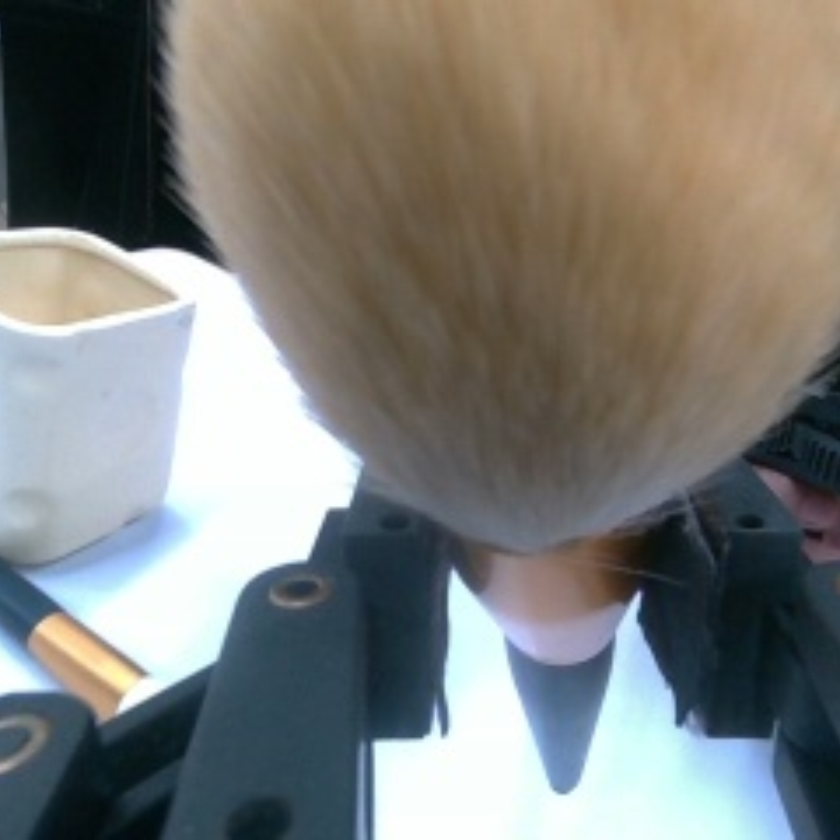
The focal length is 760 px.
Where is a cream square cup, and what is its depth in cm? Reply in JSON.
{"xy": [12, 390], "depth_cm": 25.7}
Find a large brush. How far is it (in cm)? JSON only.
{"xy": [526, 190], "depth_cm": 4.8}
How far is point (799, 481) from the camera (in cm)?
23.1
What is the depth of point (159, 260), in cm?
63.0
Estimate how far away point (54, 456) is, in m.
0.275
